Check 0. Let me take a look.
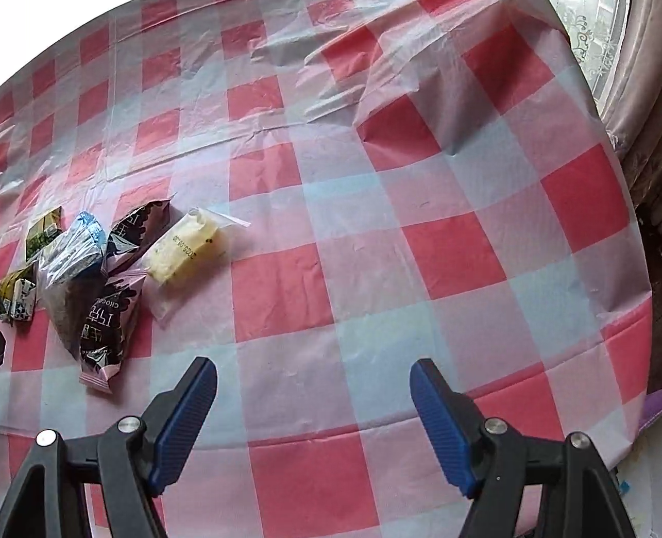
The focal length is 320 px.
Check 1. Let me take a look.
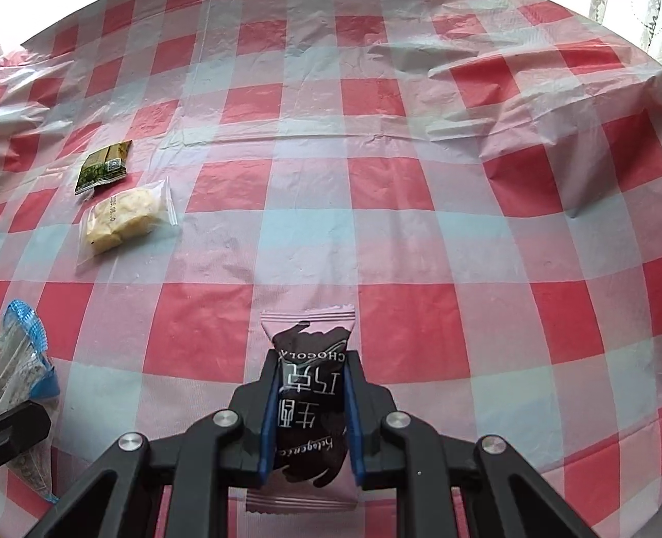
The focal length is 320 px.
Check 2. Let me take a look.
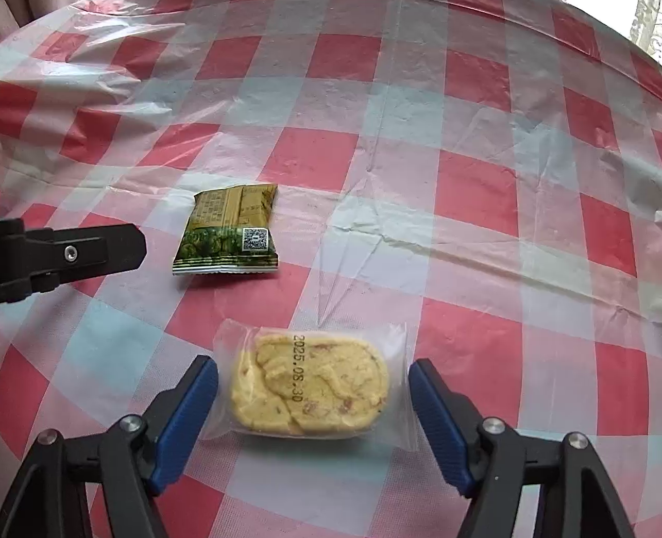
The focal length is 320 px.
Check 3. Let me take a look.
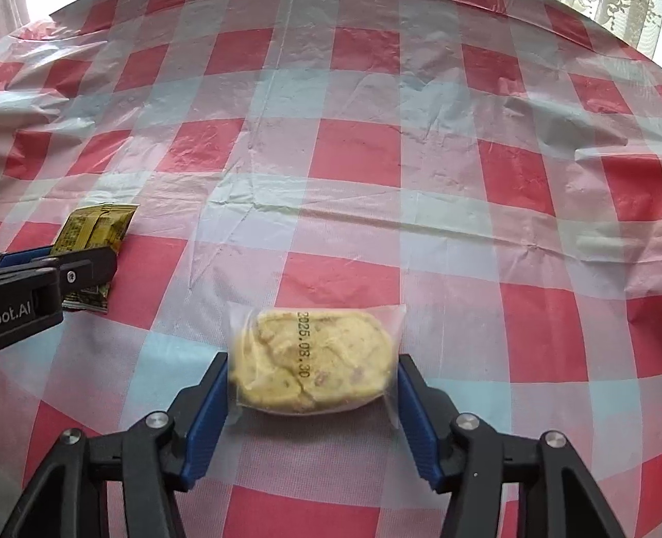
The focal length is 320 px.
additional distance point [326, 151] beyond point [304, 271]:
43 millimetres
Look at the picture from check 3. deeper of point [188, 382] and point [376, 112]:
point [376, 112]
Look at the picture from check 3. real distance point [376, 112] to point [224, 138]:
110 millimetres
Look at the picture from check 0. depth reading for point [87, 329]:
148 millimetres
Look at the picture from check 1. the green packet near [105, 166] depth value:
212 millimetres
